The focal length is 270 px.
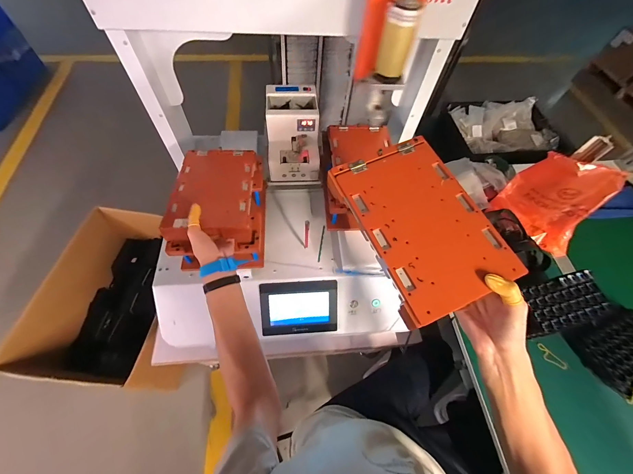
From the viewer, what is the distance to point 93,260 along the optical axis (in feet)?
3.79

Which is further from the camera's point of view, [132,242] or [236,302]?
[132,242]

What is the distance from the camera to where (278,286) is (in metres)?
0.70

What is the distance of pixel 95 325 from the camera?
3.586 feet

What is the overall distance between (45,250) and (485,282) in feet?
7.18

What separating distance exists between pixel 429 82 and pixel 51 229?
213.5cm

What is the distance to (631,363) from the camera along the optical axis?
0.57m

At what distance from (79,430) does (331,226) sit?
1.26 metres

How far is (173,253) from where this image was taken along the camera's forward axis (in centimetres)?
56.5

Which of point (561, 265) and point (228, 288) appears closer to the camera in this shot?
point (228, 288)

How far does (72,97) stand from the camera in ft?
5.61

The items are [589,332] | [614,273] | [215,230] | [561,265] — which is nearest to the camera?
[215,230]

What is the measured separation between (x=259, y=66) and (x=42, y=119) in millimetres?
1354

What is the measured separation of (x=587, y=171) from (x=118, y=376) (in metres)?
1.57

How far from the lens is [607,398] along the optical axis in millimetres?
572

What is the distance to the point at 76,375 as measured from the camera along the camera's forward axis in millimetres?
989

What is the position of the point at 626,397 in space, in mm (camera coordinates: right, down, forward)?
(635, 330, 562)

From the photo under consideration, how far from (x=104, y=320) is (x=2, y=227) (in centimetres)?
98.0

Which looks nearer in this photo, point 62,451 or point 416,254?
point 416,254

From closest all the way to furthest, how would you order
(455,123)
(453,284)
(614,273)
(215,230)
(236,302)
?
(453,284) < (236,302) < (215,230) < (614,273) < (455,123)

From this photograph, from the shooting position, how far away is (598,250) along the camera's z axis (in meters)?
0.93

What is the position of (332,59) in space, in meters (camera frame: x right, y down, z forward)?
(0.074, -0.838, 1.295)

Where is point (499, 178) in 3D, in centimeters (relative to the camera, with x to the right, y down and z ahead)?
(49.9, -15.9, 74.8)
